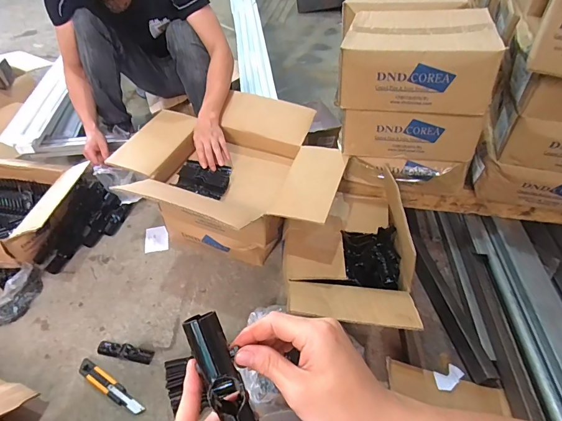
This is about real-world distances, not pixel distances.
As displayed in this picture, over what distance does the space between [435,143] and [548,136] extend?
22.4cm

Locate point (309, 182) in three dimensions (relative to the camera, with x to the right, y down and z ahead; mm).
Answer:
(70, -69, 866)

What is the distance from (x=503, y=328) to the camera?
0.830 metres

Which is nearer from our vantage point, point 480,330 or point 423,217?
point 480,330

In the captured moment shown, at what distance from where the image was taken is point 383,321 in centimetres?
67.9

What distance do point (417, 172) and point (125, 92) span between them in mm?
1364

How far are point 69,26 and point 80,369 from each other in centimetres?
97.7

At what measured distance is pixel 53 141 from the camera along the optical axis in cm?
118.5

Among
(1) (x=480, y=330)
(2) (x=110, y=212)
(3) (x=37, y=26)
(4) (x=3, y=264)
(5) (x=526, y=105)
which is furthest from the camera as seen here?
(3) (x=37, y=26)

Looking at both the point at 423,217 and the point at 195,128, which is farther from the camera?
the point at 423,217

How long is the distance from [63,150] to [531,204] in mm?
1424

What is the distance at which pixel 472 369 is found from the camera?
0.785 m

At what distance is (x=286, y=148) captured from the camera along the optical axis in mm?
985

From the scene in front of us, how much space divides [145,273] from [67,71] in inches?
27.78

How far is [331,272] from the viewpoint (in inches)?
32.18

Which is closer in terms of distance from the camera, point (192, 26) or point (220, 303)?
point (220, 303)

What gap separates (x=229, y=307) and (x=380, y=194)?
0.516 metres

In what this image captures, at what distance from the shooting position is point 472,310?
2.881 ft

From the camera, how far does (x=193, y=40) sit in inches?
40.65

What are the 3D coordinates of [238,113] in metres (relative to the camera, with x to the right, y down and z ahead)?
(-0.123, -0.280, 1.032)

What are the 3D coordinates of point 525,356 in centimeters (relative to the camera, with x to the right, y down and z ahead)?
(53.5, 31.9, 78.0)

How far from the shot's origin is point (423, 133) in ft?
2.698

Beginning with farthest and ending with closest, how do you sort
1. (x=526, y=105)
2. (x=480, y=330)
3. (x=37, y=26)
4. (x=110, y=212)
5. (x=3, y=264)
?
(x=37, y=26), (x=110, y=212), (x=3, y=264), (x=480, y=330), (x=526, y=105)
